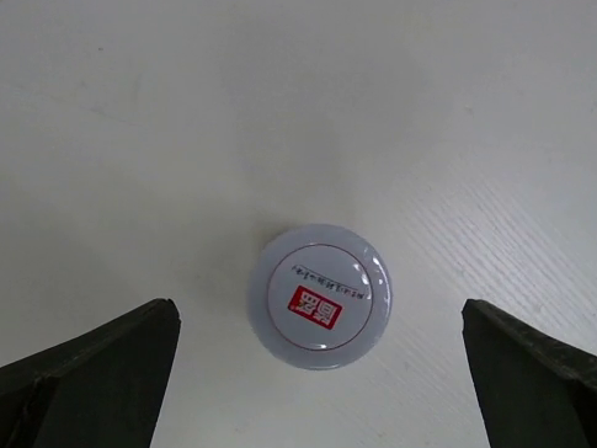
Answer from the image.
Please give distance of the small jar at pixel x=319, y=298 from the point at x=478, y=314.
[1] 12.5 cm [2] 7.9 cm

[2] 7.9 cm

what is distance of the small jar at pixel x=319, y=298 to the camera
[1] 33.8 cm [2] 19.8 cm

[2] 19.8 cm

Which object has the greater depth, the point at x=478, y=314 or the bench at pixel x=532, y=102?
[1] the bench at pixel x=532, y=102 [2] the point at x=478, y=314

[1] the bench at pixel x=532, y=102

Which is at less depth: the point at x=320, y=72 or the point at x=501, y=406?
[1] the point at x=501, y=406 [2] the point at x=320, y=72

[1] the point at x=501, y=406

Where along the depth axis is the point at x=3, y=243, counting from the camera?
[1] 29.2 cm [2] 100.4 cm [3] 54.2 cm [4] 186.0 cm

[1] 29.2 cm

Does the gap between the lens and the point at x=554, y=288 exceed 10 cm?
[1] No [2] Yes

[2] Yes

